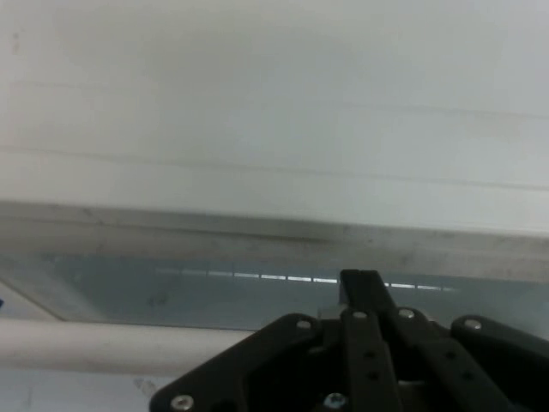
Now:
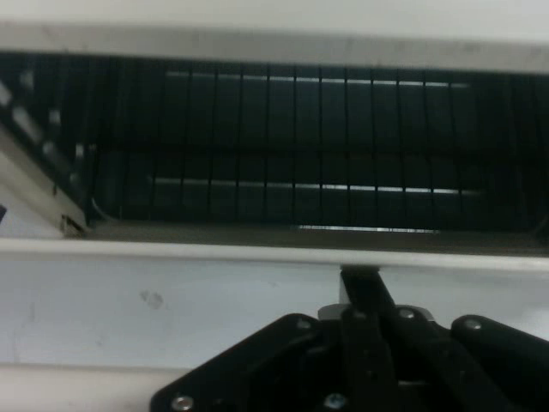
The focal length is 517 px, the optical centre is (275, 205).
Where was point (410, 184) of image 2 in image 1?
[394, 277]
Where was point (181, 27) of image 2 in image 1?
[204, 213]
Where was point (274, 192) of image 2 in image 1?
[267, 281]
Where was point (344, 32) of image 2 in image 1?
[341, 221]
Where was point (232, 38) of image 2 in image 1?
[247, 221]
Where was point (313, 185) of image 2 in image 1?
[303, 275]
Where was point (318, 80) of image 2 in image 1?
hidden
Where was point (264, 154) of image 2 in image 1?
hidden
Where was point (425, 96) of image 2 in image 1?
hidden
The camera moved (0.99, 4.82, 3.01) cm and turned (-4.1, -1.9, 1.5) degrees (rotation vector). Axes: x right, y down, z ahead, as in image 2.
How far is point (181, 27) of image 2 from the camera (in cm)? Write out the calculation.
Same point in image 1: (204, 213)
Lens distortion: small
Without the rotation = (204, 213) rotated by (4.1, 1.9, -1.5) degrees = (221, 178)
Shift in y = 178 - 27 = 151 px
Pixels from centre = 178 - 205 = -27 px
Depth = (focal length × move down - pixels from centre × move ahead) / shift = (517 × 4.82 - (-27) × 3.01) / 151 = (2491.94 - (-81.27)) / 151 = 2573.21 / 151 = 17.0 cm
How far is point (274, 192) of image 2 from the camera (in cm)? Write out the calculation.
Same point in image 1: (267, 281)
Lens distortion: small
Without the rotation = (267, 281) rotated by (4.1, 1.9, -1.5) degrees = (286, 243)
Shift in y = 243 - 192 = 51 px
Pixels from centre = 243 - 205 = 38 px
Depth = (focal length × move down - pixels from centre × move ahead) / shift = (517 × 4.82 - 38 × 3.01) / 51 = (2491.94 - 114.38) / 51 = 2377.56 / 51 = 46.6 cm
